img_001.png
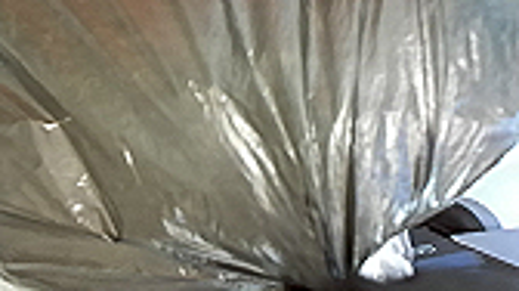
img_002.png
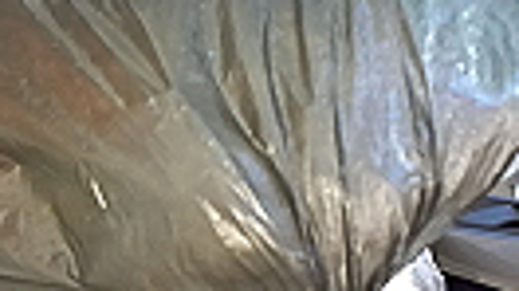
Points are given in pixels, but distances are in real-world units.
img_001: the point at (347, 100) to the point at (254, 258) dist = 3 inches
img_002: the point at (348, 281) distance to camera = 5 inches
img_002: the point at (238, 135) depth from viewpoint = 5 inches
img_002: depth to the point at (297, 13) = 5 inches
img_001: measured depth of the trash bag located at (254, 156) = 5 inches
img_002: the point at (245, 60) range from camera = 5 inches
